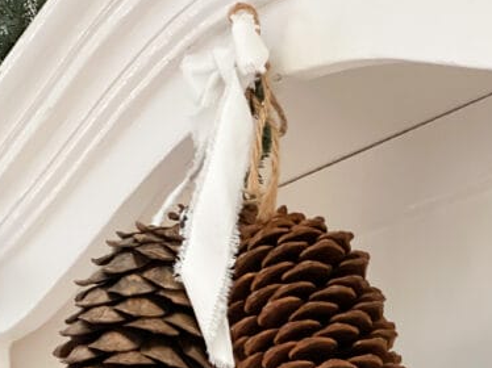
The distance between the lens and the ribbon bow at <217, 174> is 4.8 feet.
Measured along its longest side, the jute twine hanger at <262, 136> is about 0.5 feet.
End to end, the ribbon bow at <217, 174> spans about 0.8 feet.
